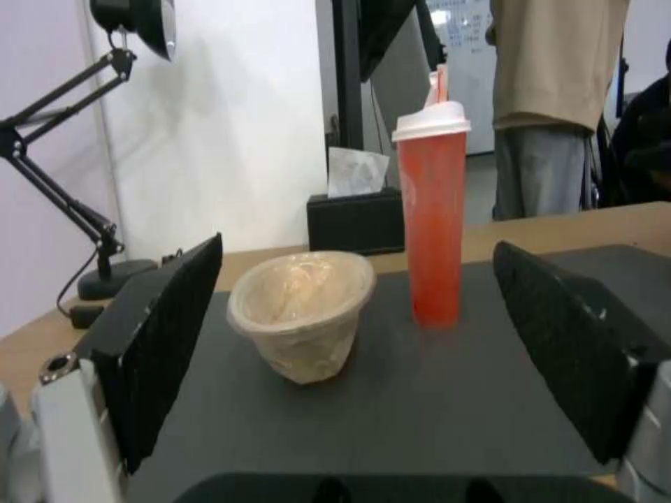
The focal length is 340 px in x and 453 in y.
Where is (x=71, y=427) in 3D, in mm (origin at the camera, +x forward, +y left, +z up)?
(60, 47, -24)

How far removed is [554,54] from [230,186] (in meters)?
1.023

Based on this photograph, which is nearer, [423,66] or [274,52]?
[274,52]

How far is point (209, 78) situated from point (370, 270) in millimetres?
634

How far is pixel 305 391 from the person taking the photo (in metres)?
0.334

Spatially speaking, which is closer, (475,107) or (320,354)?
(320,354)

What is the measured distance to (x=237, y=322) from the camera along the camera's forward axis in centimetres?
29.4

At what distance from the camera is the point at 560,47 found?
1.031 m

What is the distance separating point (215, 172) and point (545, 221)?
81.4cm

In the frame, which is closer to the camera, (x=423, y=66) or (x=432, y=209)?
(x=432, y=209)

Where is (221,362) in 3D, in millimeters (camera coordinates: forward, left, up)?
(396, 129, -97)

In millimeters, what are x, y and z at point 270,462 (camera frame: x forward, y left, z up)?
(263, 48, -123)

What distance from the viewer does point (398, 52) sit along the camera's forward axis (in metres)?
1.710

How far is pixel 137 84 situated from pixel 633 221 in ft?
3.782

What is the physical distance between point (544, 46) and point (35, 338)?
53.80 inches

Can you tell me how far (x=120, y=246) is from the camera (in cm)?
69.5

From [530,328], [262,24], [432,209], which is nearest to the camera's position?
[530,328]

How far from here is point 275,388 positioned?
1.120ft

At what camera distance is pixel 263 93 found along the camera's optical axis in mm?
807

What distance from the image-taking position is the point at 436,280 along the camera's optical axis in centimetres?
39.4

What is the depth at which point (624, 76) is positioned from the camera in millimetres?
2424

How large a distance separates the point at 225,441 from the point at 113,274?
54.2 cm

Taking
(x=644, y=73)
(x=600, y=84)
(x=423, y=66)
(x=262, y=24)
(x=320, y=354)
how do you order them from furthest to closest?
(x=644, y=73), (x=423, y=66), (x=600, y=84), (x=262, y=24), (x=320, y=354)
